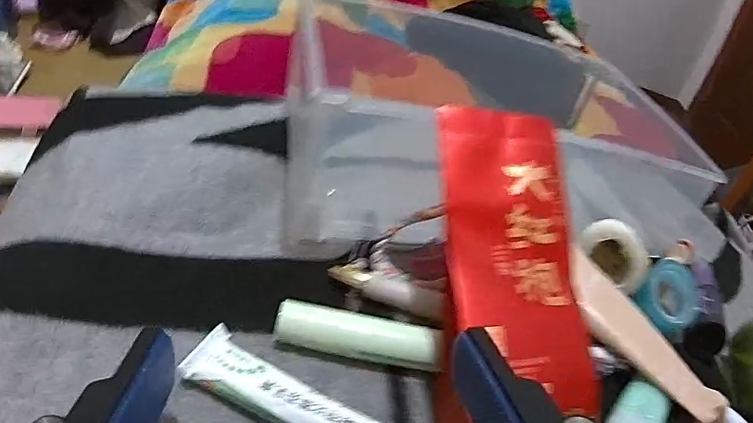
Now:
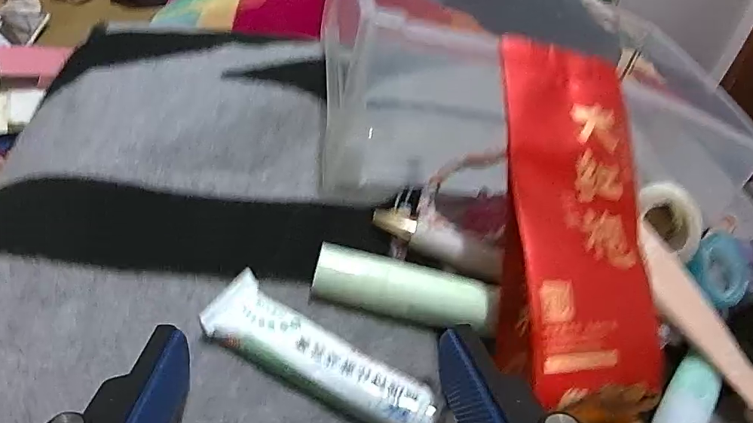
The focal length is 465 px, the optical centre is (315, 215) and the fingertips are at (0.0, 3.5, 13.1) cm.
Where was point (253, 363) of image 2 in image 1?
[226, 402]
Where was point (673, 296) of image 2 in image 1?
[615, 326]
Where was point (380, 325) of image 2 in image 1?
[337, 366]
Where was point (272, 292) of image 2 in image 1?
[241, 342]
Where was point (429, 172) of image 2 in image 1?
[383, 226]
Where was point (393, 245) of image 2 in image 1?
[348, 295]
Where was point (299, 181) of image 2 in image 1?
[265, 238]
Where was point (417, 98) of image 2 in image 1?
[373, 155]
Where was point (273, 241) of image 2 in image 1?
[241, 296]
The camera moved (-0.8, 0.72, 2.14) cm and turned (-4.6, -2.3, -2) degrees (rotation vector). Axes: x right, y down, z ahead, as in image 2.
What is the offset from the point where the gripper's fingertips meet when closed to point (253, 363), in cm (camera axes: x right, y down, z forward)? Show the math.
Same point in image 1: (226, 402)
Lens distortion: too large to triangulate
Estimated depth ≈ 12.9 cm
Right of the camera ≈ -1.8 cm
Down from the camera ≈ 4.3 cm
Offset = (right, down, depth) - fingertips = (-1.8, 4.3, 12.9) - (0.0, 3.5, 13.1) = (-1.8, 0.8, -0.2) cm
Between the fingers? yes
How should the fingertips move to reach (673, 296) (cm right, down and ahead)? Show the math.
Same point in image 1: (615, 326)
Lens distortion: too large to triangulate
Estimated depth ≈ 14.6 cm
Right of the camera ≈ 14.6 cm
Down from the camera ≈ 3.3 cm
Offset = (right, down, depth) - fingertips = (14.6, 3.3, 14.6) - (0.0, 3.5, 13.1) = (14.6, -0.2, 1.5) cm
Between the fingers? no
